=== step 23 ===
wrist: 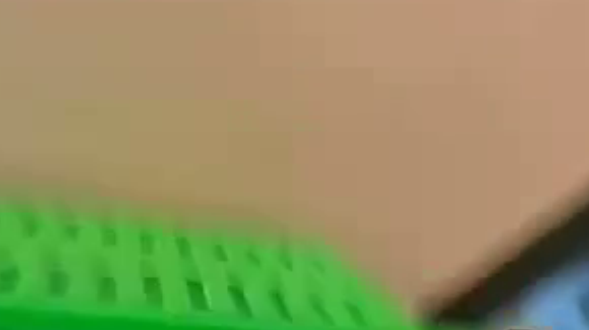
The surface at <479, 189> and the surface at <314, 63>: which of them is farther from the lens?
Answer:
The surface at <479, 189>.
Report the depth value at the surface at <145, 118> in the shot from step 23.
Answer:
14.0 centimetres.
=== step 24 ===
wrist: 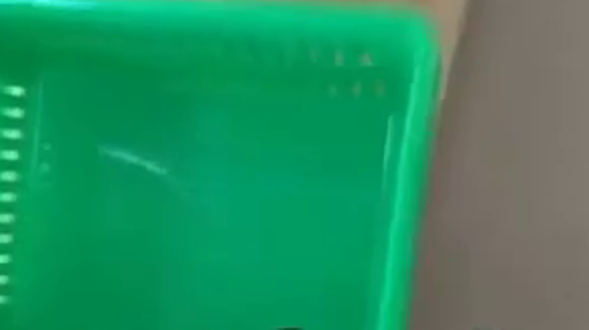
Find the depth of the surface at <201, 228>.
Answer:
23.0 centimetres.
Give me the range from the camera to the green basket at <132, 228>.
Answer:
23.7 centimetres.
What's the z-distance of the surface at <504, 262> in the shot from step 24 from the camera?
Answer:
24.2 centimetres.
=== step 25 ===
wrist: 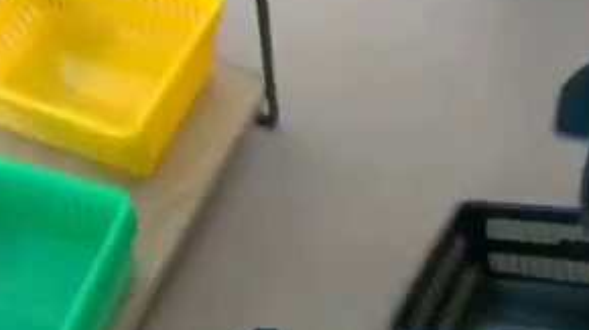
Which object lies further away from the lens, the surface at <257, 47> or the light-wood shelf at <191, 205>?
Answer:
The surface at <257, 47>.
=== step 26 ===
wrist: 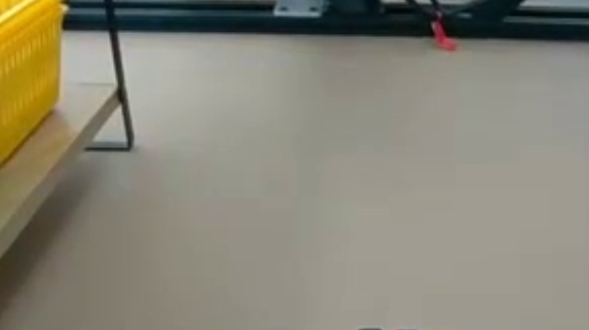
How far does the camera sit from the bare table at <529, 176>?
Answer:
48.5 centimetres.
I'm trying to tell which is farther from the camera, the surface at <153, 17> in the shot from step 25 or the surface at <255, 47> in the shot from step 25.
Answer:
The surface at <255, 47> in the shot from step 25.
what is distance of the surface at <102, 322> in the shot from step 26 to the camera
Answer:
35.1 centimetres.
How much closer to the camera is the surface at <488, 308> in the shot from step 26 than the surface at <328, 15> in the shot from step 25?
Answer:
17.2 centimetres.
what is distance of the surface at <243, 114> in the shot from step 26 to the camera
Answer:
57.3 centimetres.
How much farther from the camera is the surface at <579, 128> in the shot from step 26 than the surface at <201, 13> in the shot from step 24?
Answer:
38.3 centimetres.
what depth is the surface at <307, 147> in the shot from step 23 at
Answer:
15.0 centimetres.
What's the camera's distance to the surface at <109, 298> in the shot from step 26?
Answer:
36.8 centimetres.
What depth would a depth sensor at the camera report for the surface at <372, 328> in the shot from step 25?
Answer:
38.9 centimetres.
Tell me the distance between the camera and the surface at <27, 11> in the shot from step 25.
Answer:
44.6 centimetres.
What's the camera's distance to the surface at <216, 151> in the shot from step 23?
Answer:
14.6 centimetres.
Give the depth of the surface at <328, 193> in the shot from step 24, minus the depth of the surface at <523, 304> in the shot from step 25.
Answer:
-16.3 centimetres.
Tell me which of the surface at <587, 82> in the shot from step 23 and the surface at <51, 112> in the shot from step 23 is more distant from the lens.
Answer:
The surface at <587, 82> in the shot from step 23.
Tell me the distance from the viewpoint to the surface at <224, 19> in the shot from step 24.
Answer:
16.2 centimetres.
